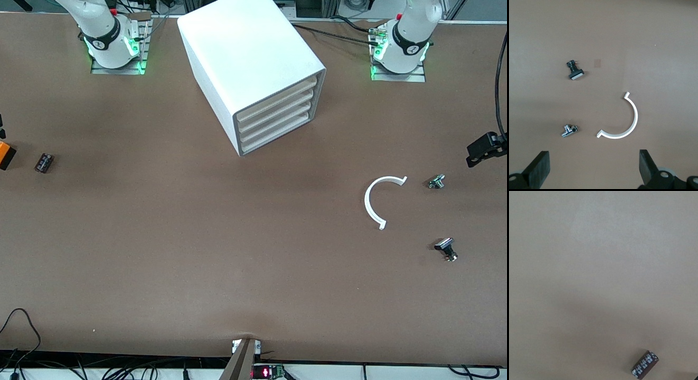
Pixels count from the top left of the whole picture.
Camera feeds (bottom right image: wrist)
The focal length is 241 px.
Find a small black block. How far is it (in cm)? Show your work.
Location: (645, 365)
Edge pixels: (634, 376), (654, 353)
Span in pixels = sqrt((654 - 634)**2 + (376 - 353)**2) = 30 px
Real span ~ 6.6 cm
Distance from the camera = focal length * real span / span in pixels = 241 * 6.6 / 30 = 53.0 cm
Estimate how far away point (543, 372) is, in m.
0.548
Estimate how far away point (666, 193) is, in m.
0.480
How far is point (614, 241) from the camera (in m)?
0.497
